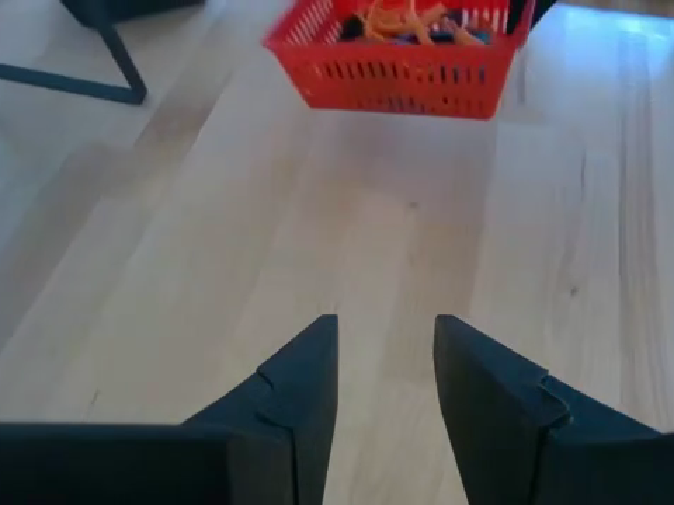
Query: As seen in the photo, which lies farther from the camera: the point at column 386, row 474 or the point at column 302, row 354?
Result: Farther: the point at column 386, row 474
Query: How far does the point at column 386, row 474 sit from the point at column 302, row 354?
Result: approx 19.8 centimeters
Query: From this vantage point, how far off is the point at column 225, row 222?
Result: It's roughly 33.2 centimeters from the lens.
